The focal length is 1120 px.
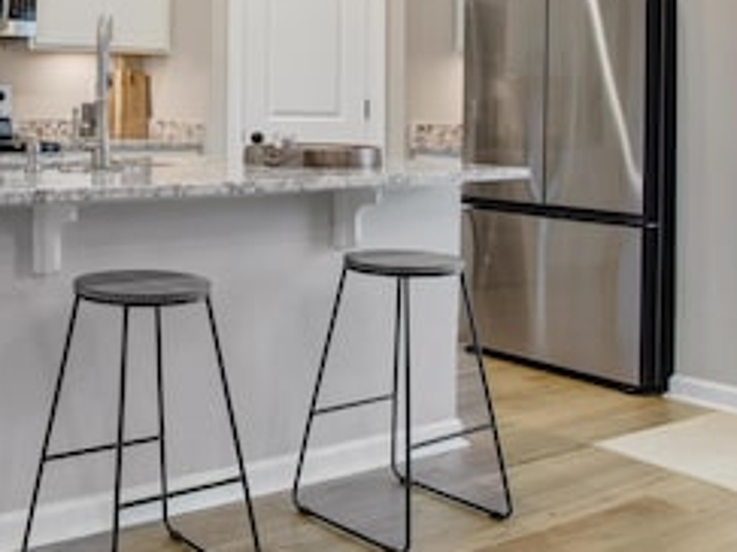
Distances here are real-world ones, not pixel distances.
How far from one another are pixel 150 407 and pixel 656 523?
136cm

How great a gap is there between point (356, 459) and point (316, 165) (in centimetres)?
90

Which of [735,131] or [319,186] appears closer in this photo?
[319,186]

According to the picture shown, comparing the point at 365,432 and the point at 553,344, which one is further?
the point at 553,344

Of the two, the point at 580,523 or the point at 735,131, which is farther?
the point at 735,131

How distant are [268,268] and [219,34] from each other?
268 centimetres

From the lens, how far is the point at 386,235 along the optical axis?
11.3 feet

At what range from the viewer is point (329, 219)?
3.24m

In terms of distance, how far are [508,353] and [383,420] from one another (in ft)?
5.34

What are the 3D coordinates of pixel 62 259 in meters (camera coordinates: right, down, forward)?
(-0.75, -0.04, 2.67)

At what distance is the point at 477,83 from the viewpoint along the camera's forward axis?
500cm

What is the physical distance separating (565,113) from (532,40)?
1.13ft

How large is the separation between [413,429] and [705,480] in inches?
32.6

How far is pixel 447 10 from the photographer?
18.5ft

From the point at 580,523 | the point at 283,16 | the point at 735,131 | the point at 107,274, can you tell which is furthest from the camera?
the point at 283,16

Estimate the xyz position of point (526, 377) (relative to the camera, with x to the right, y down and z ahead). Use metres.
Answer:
(0.61, 0.40, 4.79)

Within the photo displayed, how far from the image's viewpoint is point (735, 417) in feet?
14.1

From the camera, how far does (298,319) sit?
3215mm

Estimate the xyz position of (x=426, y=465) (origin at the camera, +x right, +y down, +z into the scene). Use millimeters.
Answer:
(156, 565, 3529)

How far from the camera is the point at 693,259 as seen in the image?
14.7 feet

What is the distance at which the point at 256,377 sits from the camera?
10.3 feet

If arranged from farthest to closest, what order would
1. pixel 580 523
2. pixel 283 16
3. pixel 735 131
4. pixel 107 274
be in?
pixel 283 16 → pixel 735 131 → pixel 580 523 → pixel 107 274

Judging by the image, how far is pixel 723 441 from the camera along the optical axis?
3990 mm
